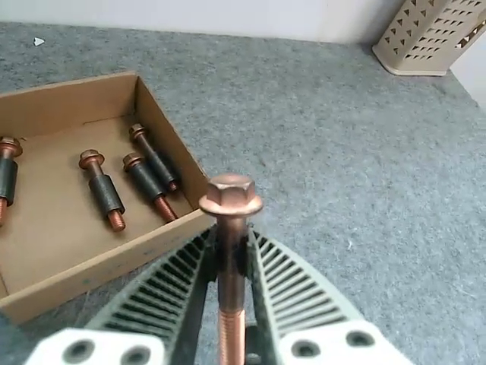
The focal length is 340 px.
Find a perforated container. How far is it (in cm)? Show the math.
Position in the image: (432, 35)
Opposite edges: (380, 38), (477, 38)
Size in the image = 477 - 380 = 97 px
True size: about 14.1 cm
Depth = focal length * true size / size in the image = 340 * 14.1 / 97 = 49.4 cm
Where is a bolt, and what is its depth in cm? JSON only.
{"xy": [230, 199], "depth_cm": 10.8}
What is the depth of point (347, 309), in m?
0.085
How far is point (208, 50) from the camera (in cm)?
43.9
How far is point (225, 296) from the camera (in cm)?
12.8
